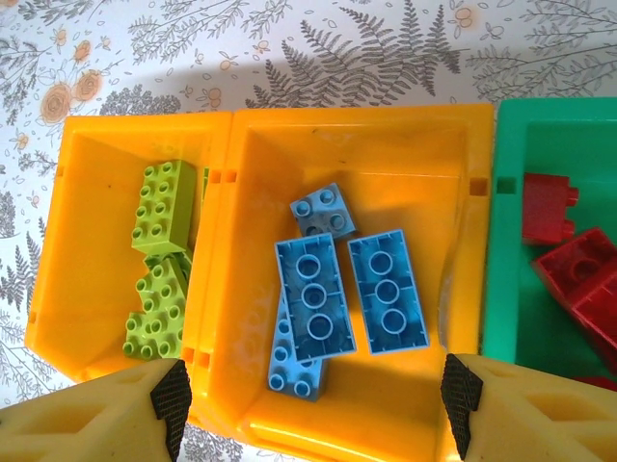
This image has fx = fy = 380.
Looking at this photo, would you say the green bin at [506, 241] is nearer to the camera than pixel [264, 193]?
a. No b. Yes
-> b. Yes
what is the distance from camera to pixel [28, 373] minus the distance to pixel [384, 406]
a. 10.4 cm b. 5.9 cm
-> a. 10.4 cm
Which one is more distant from the lens: pixel [208, 123] or pixel [596, 397]?
a. pixel [208, 123] b. pixel [596, 397]
-> a. pixel [208, 123]
